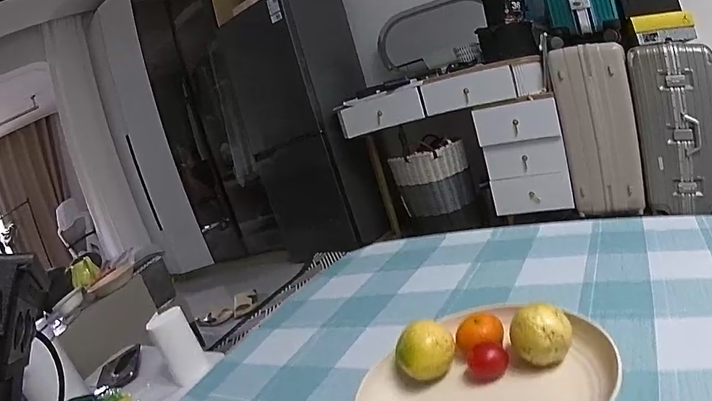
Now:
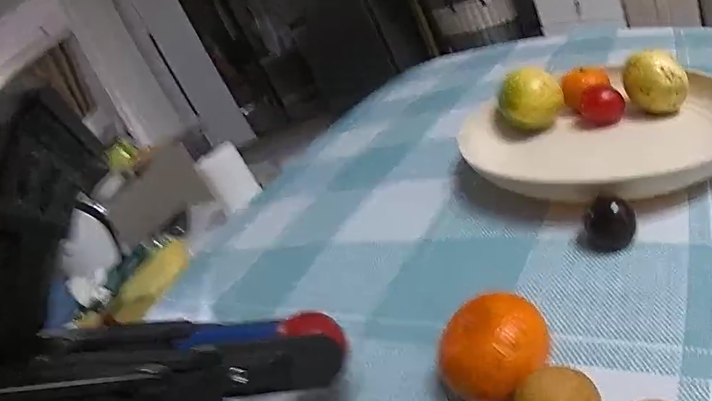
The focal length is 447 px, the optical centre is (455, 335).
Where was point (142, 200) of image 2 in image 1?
[97, 330]
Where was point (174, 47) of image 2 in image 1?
[147, 155]
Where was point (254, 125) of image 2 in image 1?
[213, 250]
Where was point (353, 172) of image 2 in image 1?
[277, 390]
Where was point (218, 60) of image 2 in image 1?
[186, 178]
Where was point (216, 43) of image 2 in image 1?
[187, 160]
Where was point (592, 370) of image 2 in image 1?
out of view
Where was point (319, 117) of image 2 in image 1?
[275, 252]
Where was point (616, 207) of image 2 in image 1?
out of view
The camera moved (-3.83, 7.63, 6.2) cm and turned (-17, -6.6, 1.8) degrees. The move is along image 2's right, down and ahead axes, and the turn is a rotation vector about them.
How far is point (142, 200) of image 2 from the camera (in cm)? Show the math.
In image 1: (97, 330)
Lens distortion: too large to triangulate
Depth ≈ 95.4 cm
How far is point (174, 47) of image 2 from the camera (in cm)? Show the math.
In image 1: (147, 155)
Lens distortion: too large to triangulate
Depth ≈ 208.4 cm
